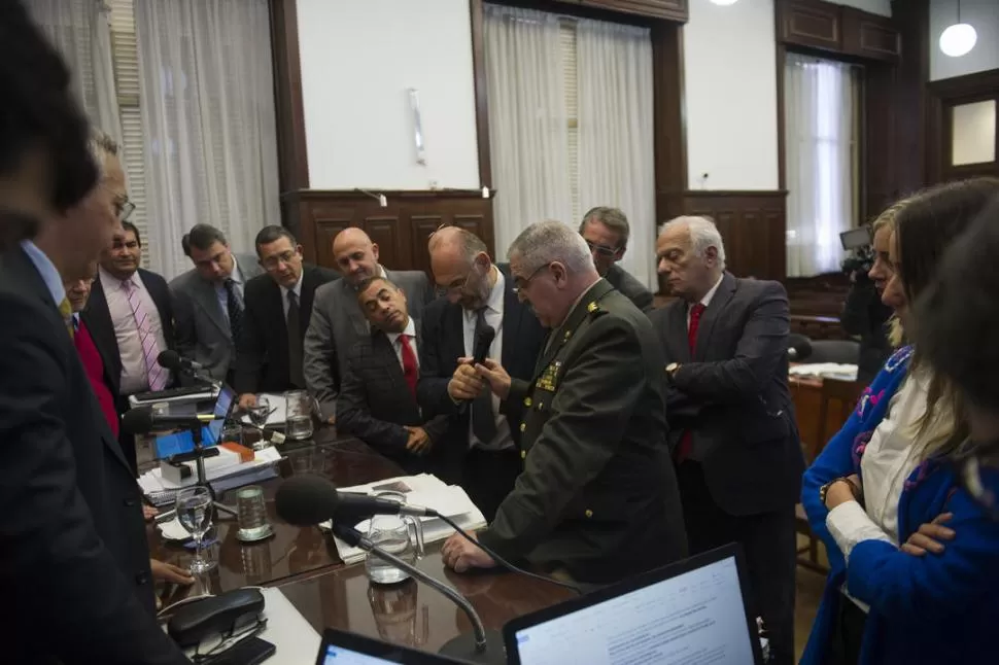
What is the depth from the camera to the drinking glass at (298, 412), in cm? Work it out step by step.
Edge pixels: (297, 390), (301, 440)
Actual span across the line of sight ≈ 19.1 cm
Apparent span = √((301 - 297)² + (440 - 390)²) = 50 px
Focal length ≈ 700 px
Depth = focal length × actual span / apparent span = 700 × 19.1 / 50 = 267.4 cm
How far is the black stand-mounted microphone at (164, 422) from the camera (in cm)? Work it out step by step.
Edge pixels: (122, 419), (218, 419)
Actual span across the line of sight ≈ 24.2 cm
Apparent span = 218 - 122 = 96 px
Depth = focal length × actual span / apparent span = 700 × 24.2 / 96 = 176.5 cm
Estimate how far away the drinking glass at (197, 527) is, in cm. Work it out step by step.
Edge pixels: (193, 487), (198, 574)
Actual span across the line of sight ≈ 20.0 cm
Apparent span = √((198 - 193)² + (574 - 487)²) = 87 px
Depth = focal length × actual span / apparent span = 700 × 20.0 / 87 = 160.9 cm
